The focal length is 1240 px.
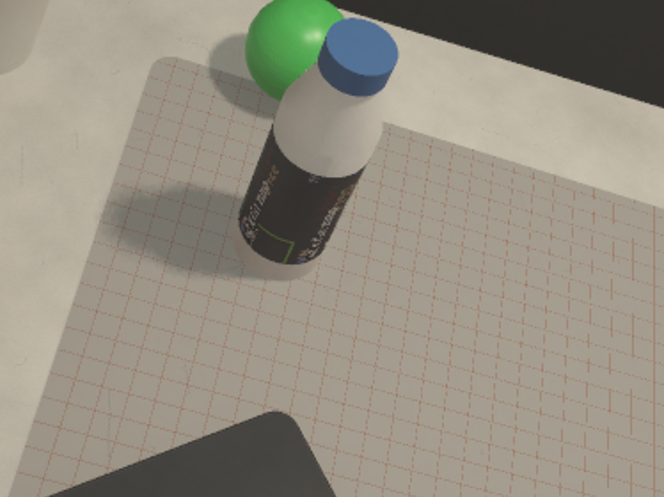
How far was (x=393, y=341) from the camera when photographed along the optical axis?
59.5 cm

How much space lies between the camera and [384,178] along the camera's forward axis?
649mm

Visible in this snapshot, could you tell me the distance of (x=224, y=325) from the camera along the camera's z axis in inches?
22.61

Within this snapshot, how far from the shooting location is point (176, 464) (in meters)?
0.522

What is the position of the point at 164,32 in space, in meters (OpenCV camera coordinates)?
(-0.089, -0.115, 0.662)

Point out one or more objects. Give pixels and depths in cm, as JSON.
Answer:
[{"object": "ball", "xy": [286, 39], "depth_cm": 61.5}, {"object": "bottle", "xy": [315, 153], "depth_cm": 51.6}]

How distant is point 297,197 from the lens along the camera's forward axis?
0.541 m

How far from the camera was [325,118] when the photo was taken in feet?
1.659

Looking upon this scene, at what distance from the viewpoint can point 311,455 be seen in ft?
1.777

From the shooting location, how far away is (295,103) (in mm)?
514

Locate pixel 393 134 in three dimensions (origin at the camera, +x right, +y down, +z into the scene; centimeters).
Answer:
(3.3, -6.1, 66.7)

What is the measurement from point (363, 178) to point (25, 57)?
0.180m
